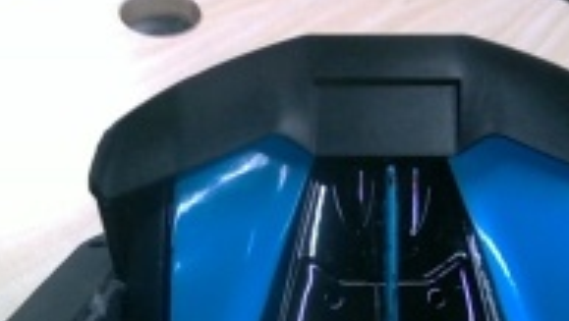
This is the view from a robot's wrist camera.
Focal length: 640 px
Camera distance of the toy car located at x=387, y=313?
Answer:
approx. 7.0 centimeters
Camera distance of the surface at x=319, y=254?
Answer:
approx. 7.1 centimeters
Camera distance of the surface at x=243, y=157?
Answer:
approx. 7.2 centimeters
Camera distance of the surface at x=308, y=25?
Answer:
approx. 42.1 centimeters
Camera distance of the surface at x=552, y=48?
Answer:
approx. 43.5 centimeters
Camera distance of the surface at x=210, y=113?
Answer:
approx. 7.2 centimeters
